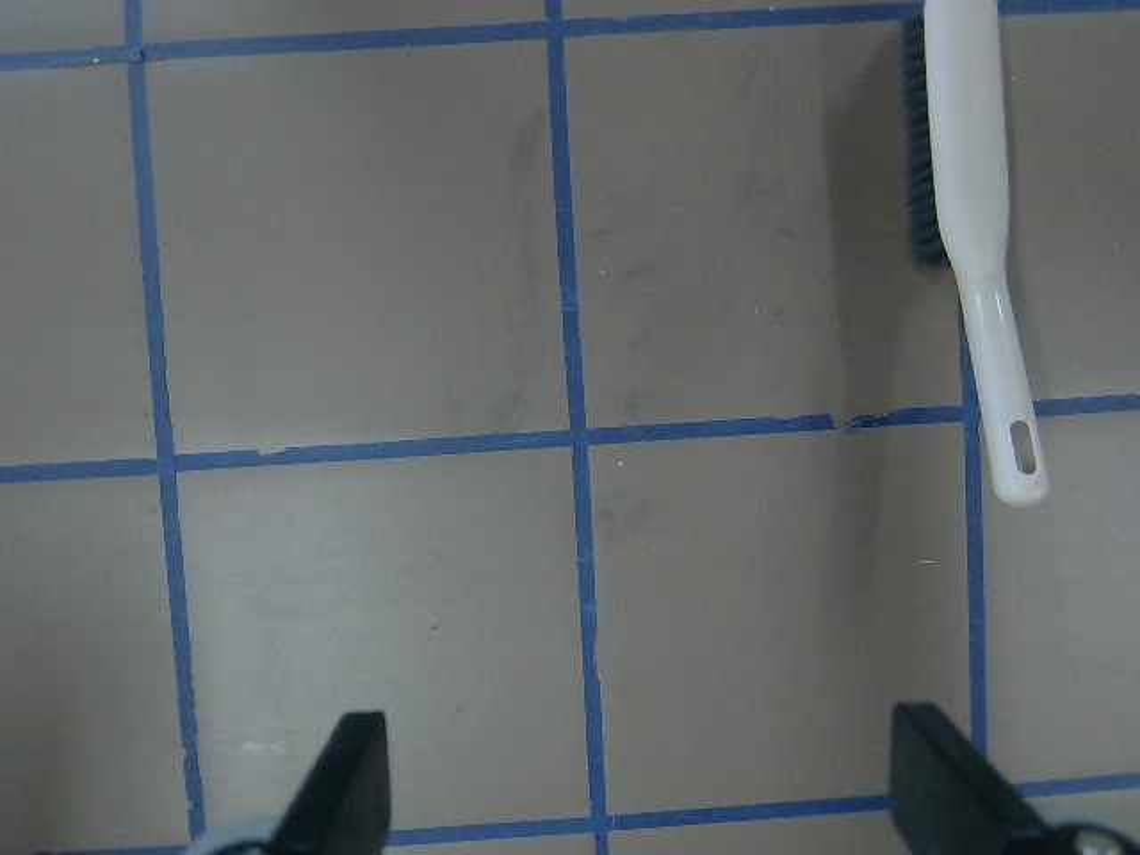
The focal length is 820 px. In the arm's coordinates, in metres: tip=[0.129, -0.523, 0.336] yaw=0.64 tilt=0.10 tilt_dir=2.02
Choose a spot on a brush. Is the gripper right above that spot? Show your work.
Brush: at (959, 170)
Going straight down, the gripper lands at: (586, 526)
Gap right in the picture ≈ 0.200 m
Gap up in the picture ≈ 0.194 m
Picture right, in the arm's axes = (cos(yaw), sin(yaw)) = (cos(0.64), sin(0.64)) = (0.802, 0.597)
Picture up, in the arm's axes = (-sin(yaw), cos(yaw)) = (-0.597, 0.802)
Move = gap right · picture right + gap up · picture up = 0.200 · (0.802, 0.597) + 0.194 · (-0.597, 0.802) = (0.045, 0.275) m
Target = tip + move = (0.129, -0.523) + (0.045, 0.275) = (0.174, -0.248) m
Length of the move = √(0.045² + 0.275²) = 0.279 m
Lined up (within 0.02 m)? 0.279 ≥ 0.02, so no
